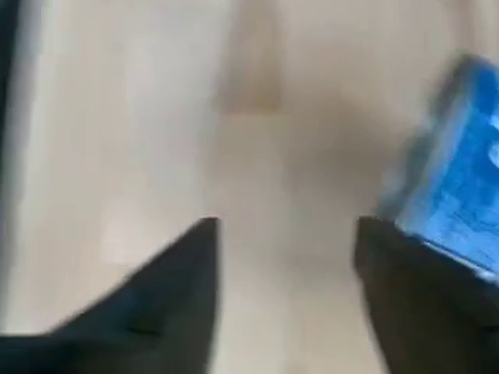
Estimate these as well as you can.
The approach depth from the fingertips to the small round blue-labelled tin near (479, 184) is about 20 mm.
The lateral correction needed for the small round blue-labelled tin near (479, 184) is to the right.
